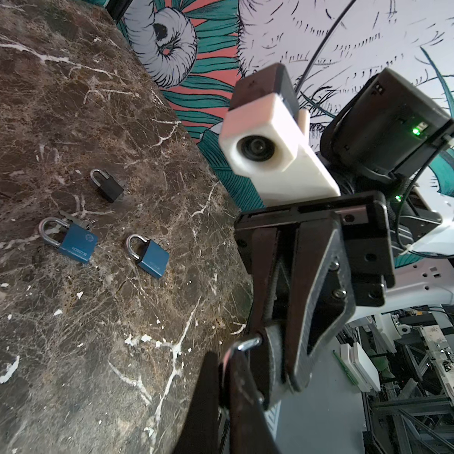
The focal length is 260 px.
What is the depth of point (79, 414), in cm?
24.8
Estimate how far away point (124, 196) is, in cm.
40.8
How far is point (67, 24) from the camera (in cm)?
48.0
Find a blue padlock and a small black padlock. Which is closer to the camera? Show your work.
Blue padlock: pixel (77, 246), depth ≈ 30.2 cm
Small black padlock: pixel (110, 187), depth ≈ 38.0 cm
Comparison: 30.2 < 38.0
Answer: blue padlock
